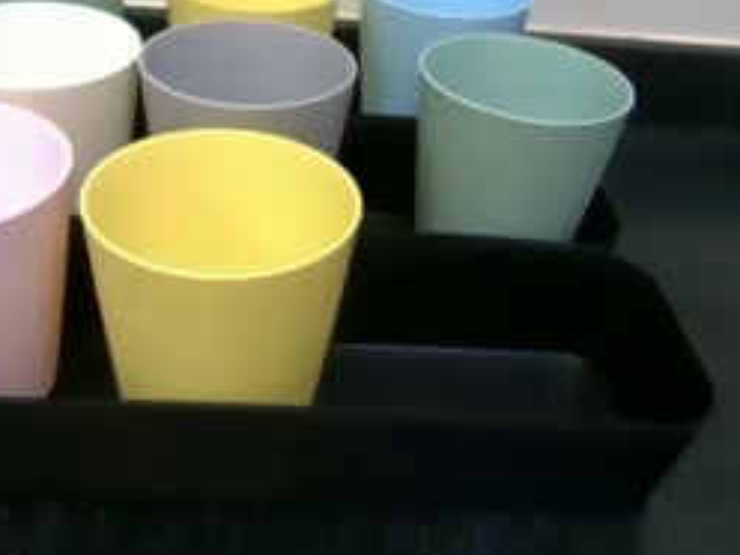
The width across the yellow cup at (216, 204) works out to 6.8 cm.
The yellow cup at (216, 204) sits 30.9 cm from the camera.
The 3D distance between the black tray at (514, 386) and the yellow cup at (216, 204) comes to 12.8 cm.
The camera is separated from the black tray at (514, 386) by 34.9 cm.
